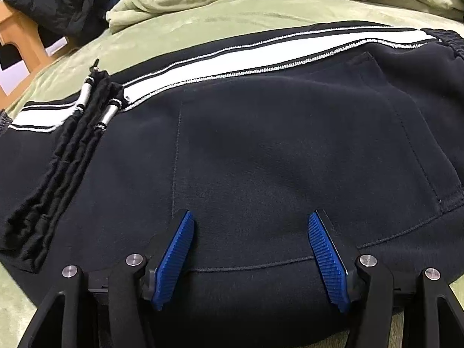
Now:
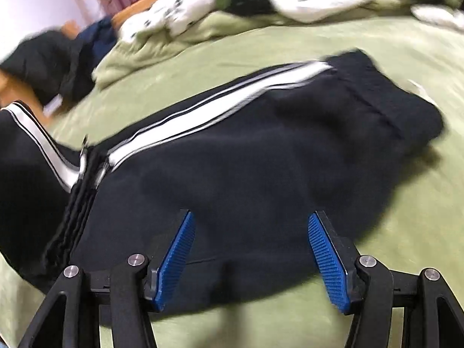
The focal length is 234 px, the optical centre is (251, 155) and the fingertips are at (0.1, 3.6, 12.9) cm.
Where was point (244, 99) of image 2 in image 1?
[339, 45]
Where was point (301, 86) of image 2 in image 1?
[408, 48]
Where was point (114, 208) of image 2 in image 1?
[130, 158]
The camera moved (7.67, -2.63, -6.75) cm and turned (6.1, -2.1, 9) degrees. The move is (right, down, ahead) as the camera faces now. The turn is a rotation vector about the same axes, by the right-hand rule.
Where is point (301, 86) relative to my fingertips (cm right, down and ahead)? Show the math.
Match in image 1: (408, 48)
Lens distortion: too large to triangulate
Depth ≈ 21.9 cm
Right of the camera ≈ 4.9 cm
Down from the camera ≈ -6.8 cm
From the fingertips = (right, down, depth) − fingertips = (4.9, -6.8, 21.9) − (0.1, 3.6, 12.9) = (4.8, -10.4, 9.0) cm
Between the fingers? no
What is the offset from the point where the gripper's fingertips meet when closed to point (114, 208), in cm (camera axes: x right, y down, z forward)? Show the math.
Match in image 1: (130, 158)
Lens distortion: too large to triangulate
Depth ≈ 21.7 cm
Right of the camera ≈ -14.8 cm
Down from the camera ≈ 5.8 cm
From the fingertips = (right, down, depth) − fingertips = (-14.8, 5.8, 21.7) − (0.1, 3.6, 12.9) = (-14.9, 2.2, 8.8) cm
Between the fingers? no
